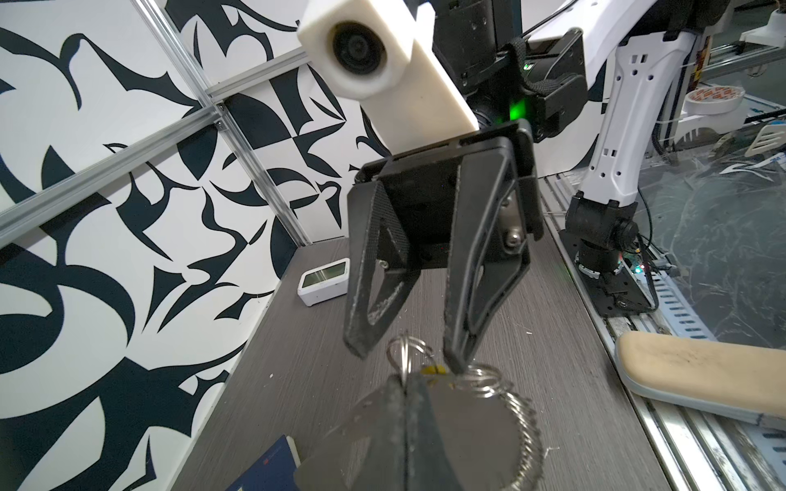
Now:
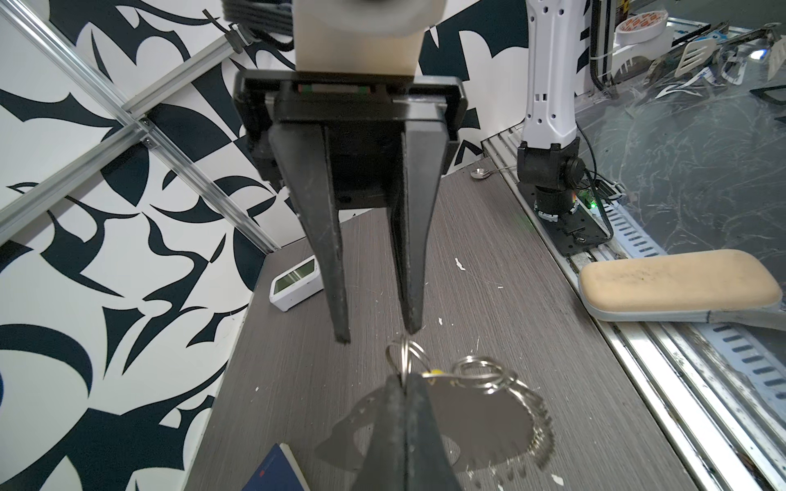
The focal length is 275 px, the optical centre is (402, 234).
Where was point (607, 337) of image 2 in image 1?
[640, 413]
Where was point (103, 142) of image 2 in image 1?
[184, 119]
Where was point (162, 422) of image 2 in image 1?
[181, 386]
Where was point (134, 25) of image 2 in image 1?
[233, 23]
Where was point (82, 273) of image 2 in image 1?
[145, 232]
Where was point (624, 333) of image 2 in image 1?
[659, 413]
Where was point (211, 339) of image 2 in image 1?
[237, 317]
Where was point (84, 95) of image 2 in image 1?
[177, 76]
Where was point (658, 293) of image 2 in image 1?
[704, 380]
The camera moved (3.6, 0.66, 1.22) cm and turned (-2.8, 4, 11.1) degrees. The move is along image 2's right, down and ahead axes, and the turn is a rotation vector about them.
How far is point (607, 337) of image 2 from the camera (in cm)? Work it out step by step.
Same point in image 1: (640, 413)
Lens distortion: small, but non-square pixels can throw off triangulation
Depth by eye ≈ 35.6 cm
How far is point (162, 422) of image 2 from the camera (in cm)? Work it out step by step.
Same point in image 1: (181, 386)
Lens distortion: small, but non-square pixels can throw off triangulation
Depth by eye ≈ 50.6 cm
